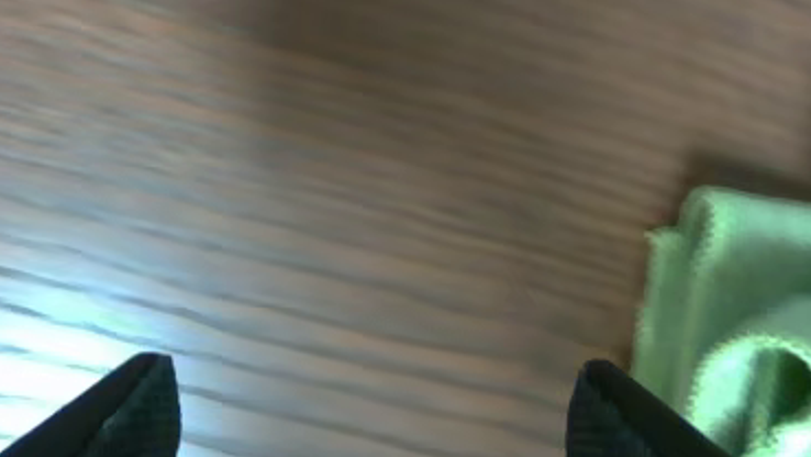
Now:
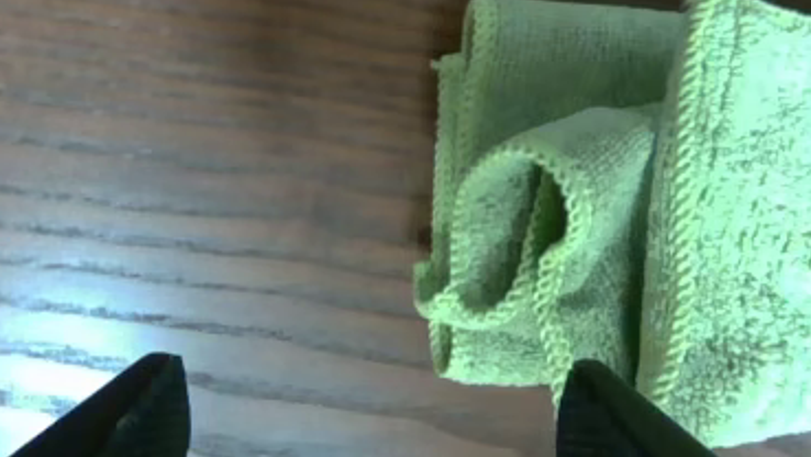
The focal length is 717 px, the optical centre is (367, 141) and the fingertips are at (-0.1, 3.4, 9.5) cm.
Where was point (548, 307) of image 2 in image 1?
out of view
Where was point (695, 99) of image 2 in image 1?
out of view
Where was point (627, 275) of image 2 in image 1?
out of view
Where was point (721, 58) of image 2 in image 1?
out of view
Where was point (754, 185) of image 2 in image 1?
out of view
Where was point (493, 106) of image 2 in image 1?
[720, 287]
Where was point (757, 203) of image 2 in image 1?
out of view
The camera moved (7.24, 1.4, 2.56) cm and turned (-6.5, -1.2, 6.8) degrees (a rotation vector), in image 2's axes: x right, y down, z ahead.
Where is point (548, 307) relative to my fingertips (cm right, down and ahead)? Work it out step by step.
In image 1: out of view, so can't triangulate
Estimated depth ≈ 14.9 cm
Right of the camera = (x - centre x) · depth / focal length = (548 - 367) · 14.9 / 717 = 3.8 cm
Down from the camera = (y - centre y) · depth / focal length = (307 - 141) · 14.9 / 717 = 3.4 cm
Offset = (right, down, depth) - fingertips = (3.8, 3.4, 14.9) - (-0.1, 3.4, 9.5) = (3.9, 0.0, 5.4) cm
If I closed now, would that point be between the fingertips? no
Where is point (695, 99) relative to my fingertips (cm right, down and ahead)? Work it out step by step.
In image 1: out of view, so can't triangulate
Estimated depth ≈ 14.4 cm
Right of the camera = (x - centre x) · depth / focal length = (695 - 367) · 14.4 / 717 = 6.6 cm
Down from the camera = (y - centre y) · depth / focal length = (99 - 141) · 14.4 / 717 = -0.8 cm
Offset = (right, down, depth) - fingertips = (6.6, -0.8, 14.4) - (-0.1, 3.4, 9.5) = (6.7, -4.2, 4.9) cm
If I closed now, would that point be between the fingertips? no
